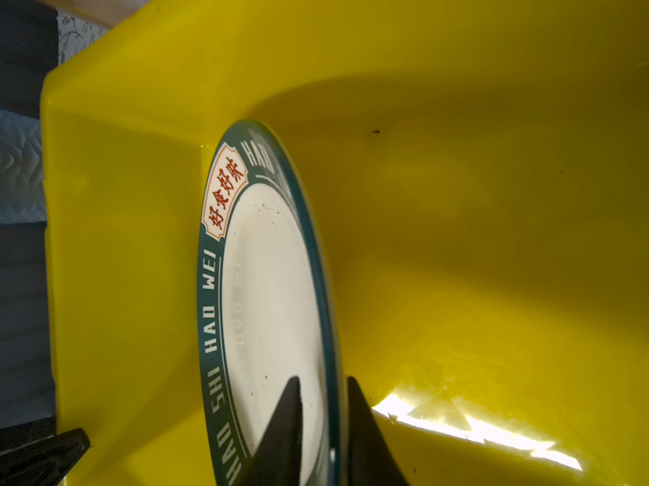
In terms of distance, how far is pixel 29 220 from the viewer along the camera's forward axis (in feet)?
0.68

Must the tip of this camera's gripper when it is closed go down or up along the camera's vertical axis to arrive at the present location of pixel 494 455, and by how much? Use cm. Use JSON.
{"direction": "down", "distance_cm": 4.3}

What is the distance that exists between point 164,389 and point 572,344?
24.5 centimetres

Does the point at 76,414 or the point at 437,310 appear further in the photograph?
the point at 76,414

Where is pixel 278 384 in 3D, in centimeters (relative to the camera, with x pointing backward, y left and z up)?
(-14.4, 2.4, -6.9)

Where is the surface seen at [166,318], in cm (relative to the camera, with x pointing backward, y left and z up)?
(-20.4, 11.8, -5.3)

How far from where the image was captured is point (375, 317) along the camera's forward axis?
0.15 m

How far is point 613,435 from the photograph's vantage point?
10.6cm

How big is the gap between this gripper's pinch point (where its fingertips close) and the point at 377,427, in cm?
2.8

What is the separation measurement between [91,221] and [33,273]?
44.4cm

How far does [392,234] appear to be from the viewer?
0.14 meters

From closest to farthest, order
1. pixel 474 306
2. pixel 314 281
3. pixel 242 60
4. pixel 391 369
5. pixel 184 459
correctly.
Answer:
1. pixel 314 281
2. pixel 242 60
3. pixel 474 306
4. pixel 391 369
5. pixel 184 459

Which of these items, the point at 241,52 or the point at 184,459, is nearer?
the point at 241,52

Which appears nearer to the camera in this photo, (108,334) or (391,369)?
(391,369)

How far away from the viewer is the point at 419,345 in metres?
0.14

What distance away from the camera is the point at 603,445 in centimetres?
10.8

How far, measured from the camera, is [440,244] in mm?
131

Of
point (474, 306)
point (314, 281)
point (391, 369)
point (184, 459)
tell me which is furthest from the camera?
point (184, 459)

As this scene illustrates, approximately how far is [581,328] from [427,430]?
3.25 inches

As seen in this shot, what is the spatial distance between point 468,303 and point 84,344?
0.723 feet

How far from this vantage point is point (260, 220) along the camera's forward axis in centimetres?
14.3

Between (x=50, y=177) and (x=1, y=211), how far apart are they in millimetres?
84

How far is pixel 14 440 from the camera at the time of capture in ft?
0.51

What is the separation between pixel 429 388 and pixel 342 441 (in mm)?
89

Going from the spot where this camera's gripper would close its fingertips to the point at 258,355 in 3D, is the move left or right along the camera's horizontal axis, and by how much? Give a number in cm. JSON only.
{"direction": "left", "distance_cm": 3.8}

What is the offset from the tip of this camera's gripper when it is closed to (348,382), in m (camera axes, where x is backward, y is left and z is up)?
(-0.002, -0.010, 0.003)

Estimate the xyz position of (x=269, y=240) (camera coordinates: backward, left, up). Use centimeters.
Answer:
(-14.0, 2.8, 0.1)
